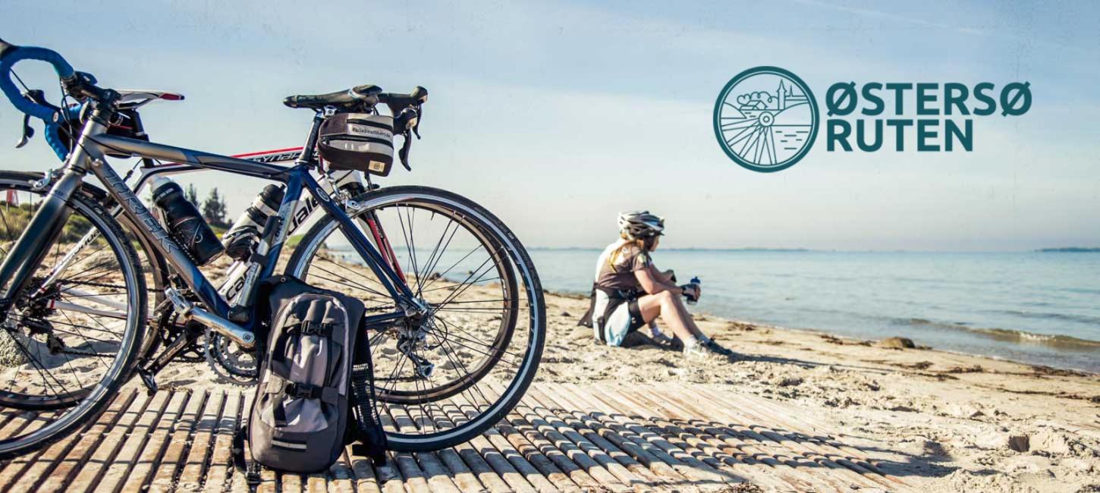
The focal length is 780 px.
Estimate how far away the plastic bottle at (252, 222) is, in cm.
270.1
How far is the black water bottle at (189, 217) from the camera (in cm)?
263.5
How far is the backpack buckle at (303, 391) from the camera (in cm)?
235.4
